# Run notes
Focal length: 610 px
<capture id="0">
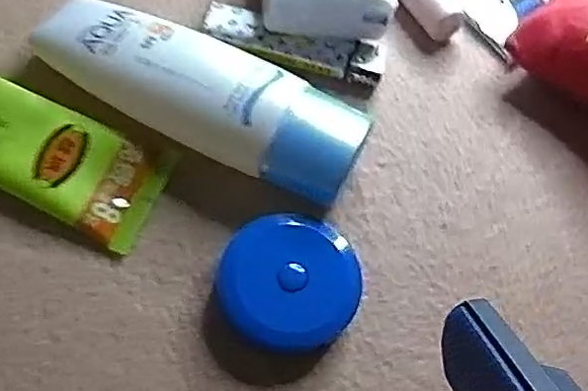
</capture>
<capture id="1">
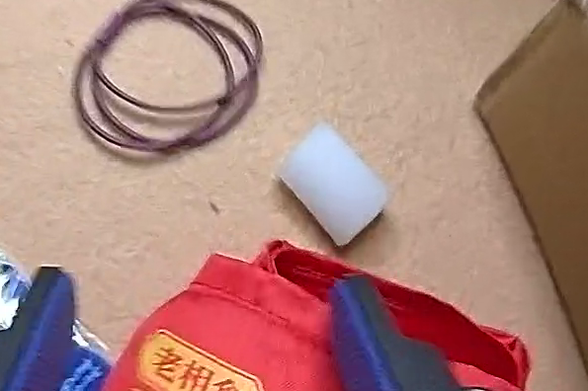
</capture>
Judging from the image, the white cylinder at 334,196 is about 0.03 meters long.
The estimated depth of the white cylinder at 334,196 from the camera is 0.16 meters.
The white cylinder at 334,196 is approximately 0.02 meters in width.
